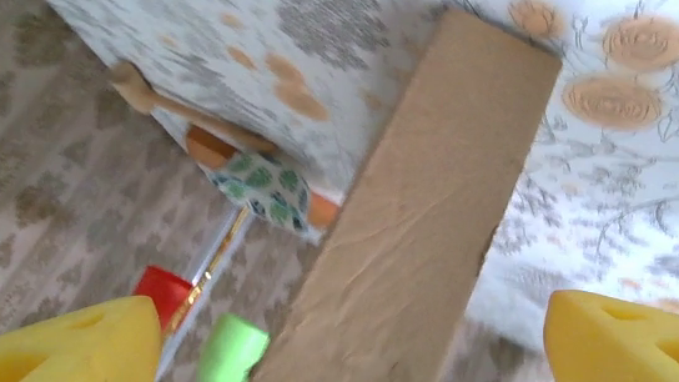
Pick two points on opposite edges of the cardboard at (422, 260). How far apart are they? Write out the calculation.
Real size ≈ 5.0 cm
Edge pixels: (338, 216), (472, 287)
Size in pixels = √((472 − 338)² + (287 − 216)²) = 152 px
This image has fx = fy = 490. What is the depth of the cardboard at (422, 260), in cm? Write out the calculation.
Depth = focal length × real size ÷ size in pixels = 490 × 5.0 ÷ 152 = 16.1 cm
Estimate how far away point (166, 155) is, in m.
0.750
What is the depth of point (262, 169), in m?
0.476
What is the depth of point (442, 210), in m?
0.167
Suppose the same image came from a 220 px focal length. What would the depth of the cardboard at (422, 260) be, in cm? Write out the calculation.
Depth = focal length × real size ÷ size in pixels = 220 × 5.0 ÷ 152 = 7.2 cm
